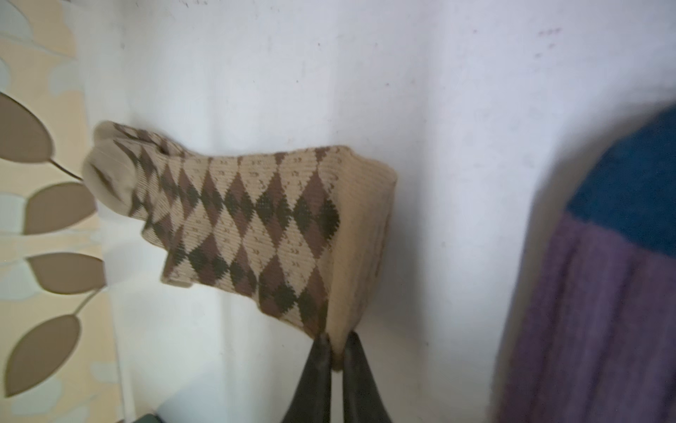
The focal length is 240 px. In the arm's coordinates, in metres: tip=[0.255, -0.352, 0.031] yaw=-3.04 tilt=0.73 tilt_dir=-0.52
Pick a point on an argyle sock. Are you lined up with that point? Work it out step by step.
Argyle sock: at (256, 219)
Spot straight below the gripper: (359, 326)
Offset right in the image ≈ -0.062 m
Offset up in the image ≈ 0.044 m
Image right, in the arm's axes = (cos(yaw), sin(yaw)) = (cos(-3.04), sin(-3.04)) = (-0.995, -0.101)
Image up, in the arm's axes = (-sin(yaw), cos(yaw)) = (0.101, -0.995)
Move = offset right × image right + offset up × image up = -0.062 × (-0.995, -0.101) + 0.044 × (0.101, -0.995) = (0.066, -0.038) m
Goal = tip + move = (0.255, -0.352) + (0.066, -0.038) = (0.321, -0.390) m
Distance to move = √(0.066² + (-0.038)²) = 0.076 m
Lined up (within 0.02 m)? 0.076 ≥ 0.02, so no
